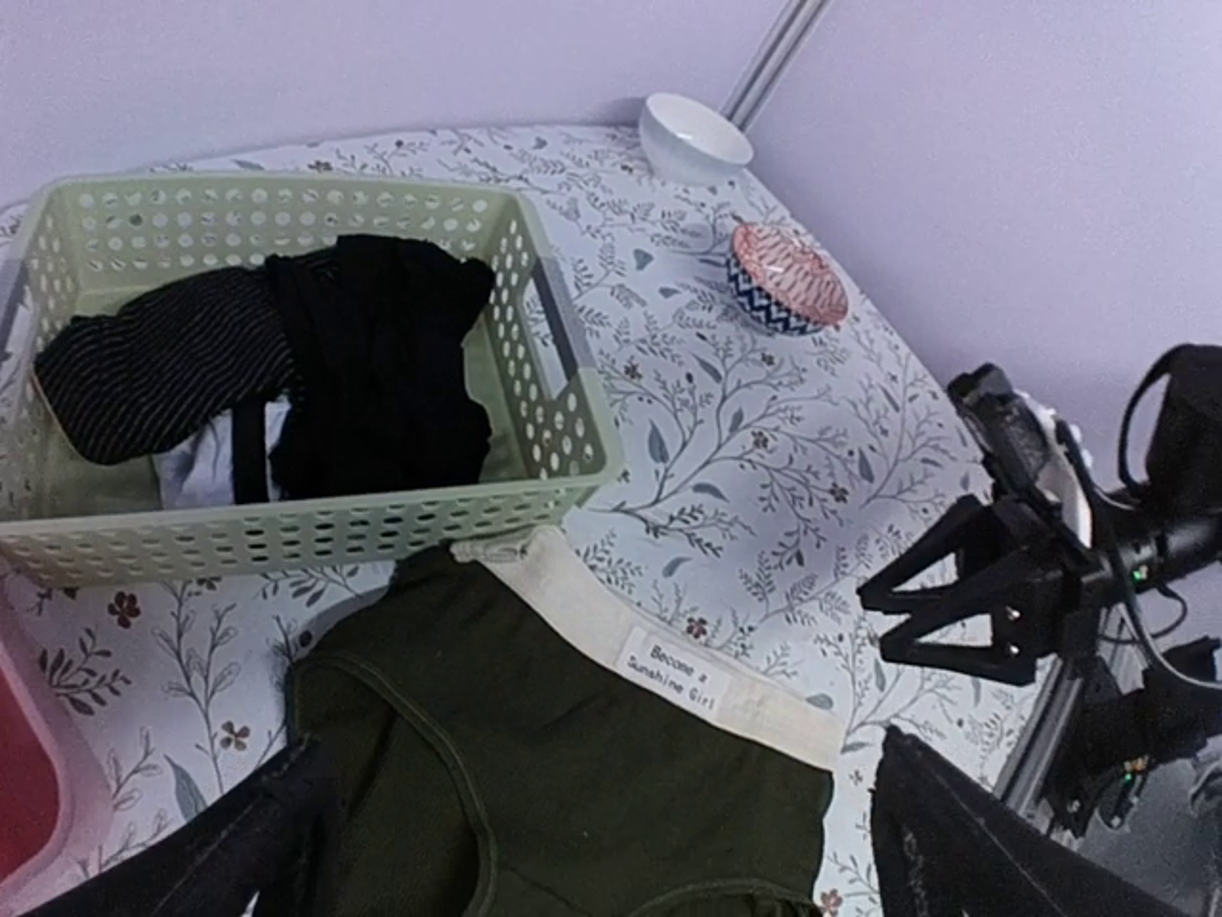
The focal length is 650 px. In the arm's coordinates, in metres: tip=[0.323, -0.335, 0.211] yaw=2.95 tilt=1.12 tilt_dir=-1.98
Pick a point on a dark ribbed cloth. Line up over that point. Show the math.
Dark ribbed cloth: at (134, 381)
Where the gripper would land: (416, 819)
Gap right in the image: about -0.174 m
Gap up in the image: about 0.164 m
Image right, in the arm's axes = (cos(yaw), sin(yaw)) = (cos(2.95), sin(2.95)) = (-0.982, 0.190)
Image up, in the arm's axes = (-sin(yaw), cos(yaw)) = (-0.190, -0.982)
Move = gap right * image right + gap up * image up = -0.174 * (-0.982, 0.190) + 0.164 * (-0.190, -0.982) = (0.140, -0.194) m
New position = tip + move = (0.323, -0.335) + (0.140, -0.194) = (0.463, -0.529) m
Length of the move = sqrt(0.140^2 + (-0.194)^2) = 0.239 m
Lined up before the move (within 0.02 m)? 0.239 >= 0.02, so no
